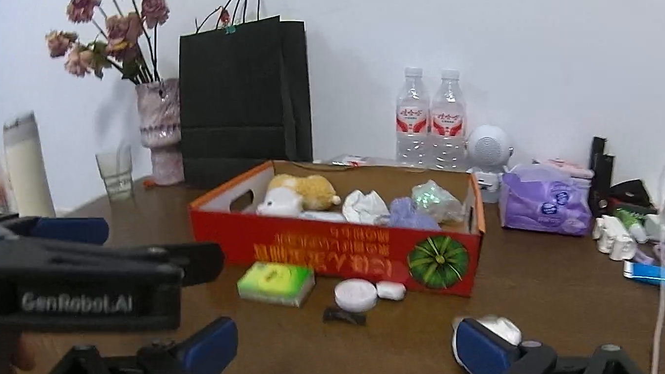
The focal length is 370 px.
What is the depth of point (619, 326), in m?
0.28
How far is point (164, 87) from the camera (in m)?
0.66
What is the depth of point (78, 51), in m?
0.54
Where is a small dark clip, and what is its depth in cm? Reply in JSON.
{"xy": [345, 315], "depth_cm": 32.5}
